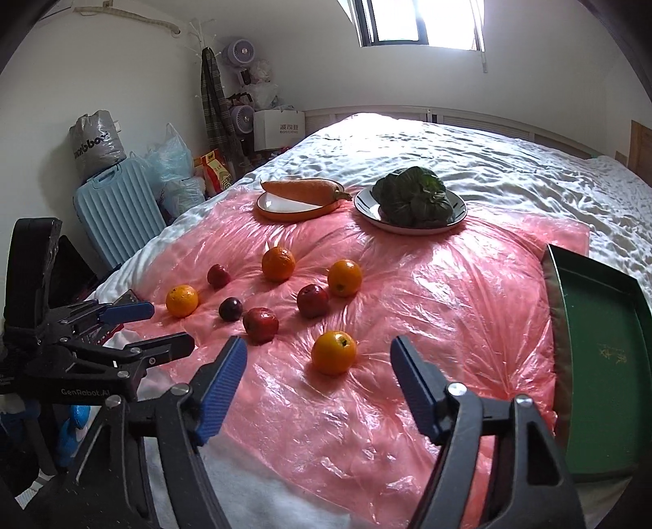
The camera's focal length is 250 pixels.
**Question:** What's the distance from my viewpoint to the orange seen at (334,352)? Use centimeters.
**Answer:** 19.0 cm

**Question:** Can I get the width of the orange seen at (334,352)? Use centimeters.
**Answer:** 3.6 cm

